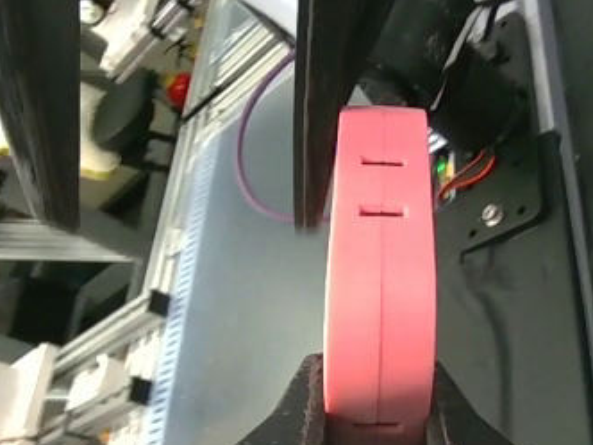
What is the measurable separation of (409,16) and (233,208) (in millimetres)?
431

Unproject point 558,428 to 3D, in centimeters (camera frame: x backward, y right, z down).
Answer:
(-36.0, 14.3, 11.2)

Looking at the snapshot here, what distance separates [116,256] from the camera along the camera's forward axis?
8.264 feet

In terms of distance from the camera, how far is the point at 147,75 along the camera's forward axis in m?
2.20

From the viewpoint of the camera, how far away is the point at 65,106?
0.495 feet

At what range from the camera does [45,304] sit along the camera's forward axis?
2.81 metres

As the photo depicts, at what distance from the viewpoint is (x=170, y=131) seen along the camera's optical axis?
2353mm

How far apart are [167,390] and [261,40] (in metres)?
0.48

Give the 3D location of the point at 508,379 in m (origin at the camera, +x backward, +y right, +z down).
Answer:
(-0.401, 0.126, 0.094)

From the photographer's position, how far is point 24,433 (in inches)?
35.51

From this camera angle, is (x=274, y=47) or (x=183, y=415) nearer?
(x=183, y=415)

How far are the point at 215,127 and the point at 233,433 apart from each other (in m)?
0.47

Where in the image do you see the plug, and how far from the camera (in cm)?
(381, 270), 10.3 cm

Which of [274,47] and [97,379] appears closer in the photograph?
[97,379]

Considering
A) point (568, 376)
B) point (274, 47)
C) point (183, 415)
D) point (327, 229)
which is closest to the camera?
point (568, 376)

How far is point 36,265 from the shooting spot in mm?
2942

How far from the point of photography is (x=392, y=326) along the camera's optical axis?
0.327ft

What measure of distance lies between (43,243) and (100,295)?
0.36 metres
